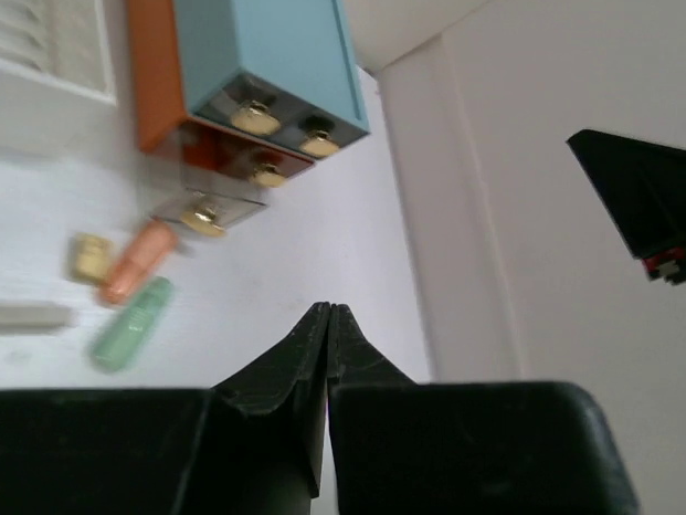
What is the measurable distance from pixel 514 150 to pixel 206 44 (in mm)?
506

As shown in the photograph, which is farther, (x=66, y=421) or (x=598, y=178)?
(x=598, y=178)

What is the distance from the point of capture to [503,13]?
715 millimetres

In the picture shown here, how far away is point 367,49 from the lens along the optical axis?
802 mm

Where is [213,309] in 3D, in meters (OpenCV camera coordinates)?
(-0.121, 0.049, 0.404)

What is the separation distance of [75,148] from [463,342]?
1.860ft

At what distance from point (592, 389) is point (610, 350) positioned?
0.056 m

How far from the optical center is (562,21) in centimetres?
65.6

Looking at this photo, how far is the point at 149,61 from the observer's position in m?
0.377

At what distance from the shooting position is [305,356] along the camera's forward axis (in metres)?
0.094

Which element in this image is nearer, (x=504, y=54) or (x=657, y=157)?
(x=657, y=157)

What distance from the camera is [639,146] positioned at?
24.2cm

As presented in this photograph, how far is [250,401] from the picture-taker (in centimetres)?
6.9

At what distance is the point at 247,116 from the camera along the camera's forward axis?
1.123 ft

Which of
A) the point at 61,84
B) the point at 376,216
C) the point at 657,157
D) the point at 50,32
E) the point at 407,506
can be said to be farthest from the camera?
the point at 376,216

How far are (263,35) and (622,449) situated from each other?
2.023 feet

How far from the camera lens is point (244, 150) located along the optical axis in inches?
16.48

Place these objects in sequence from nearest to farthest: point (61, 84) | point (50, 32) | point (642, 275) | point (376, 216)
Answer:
point (61, 84)
point (50, 32)
point (642, 275)
point (376, 216)

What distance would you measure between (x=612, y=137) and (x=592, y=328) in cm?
40.9

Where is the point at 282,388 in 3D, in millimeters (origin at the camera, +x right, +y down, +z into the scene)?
(-11, 23, 76)

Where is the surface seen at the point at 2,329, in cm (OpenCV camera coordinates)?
(-21.8, 4.6, 27.4)

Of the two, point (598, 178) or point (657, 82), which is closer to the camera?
point (598, 178)

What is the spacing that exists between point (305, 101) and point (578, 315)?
0.471m
